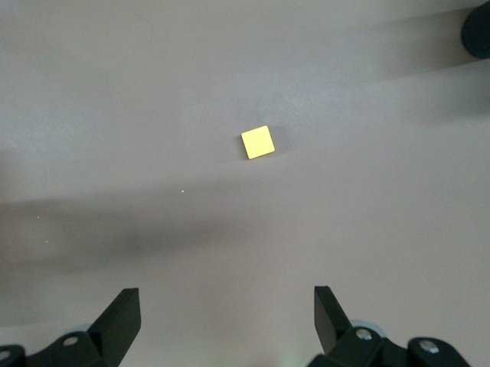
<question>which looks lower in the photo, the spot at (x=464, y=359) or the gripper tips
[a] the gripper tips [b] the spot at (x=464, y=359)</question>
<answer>b</answer>
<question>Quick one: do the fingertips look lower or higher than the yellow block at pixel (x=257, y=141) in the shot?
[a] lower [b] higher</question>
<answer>a</answer>
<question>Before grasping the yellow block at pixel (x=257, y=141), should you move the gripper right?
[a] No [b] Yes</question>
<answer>b</answer>
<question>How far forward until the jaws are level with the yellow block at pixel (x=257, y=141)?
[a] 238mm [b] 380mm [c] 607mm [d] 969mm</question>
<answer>b</answer>
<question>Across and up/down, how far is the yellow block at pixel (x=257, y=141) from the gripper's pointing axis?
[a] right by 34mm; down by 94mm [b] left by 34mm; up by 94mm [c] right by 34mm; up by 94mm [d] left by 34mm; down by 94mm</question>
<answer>c</answer>
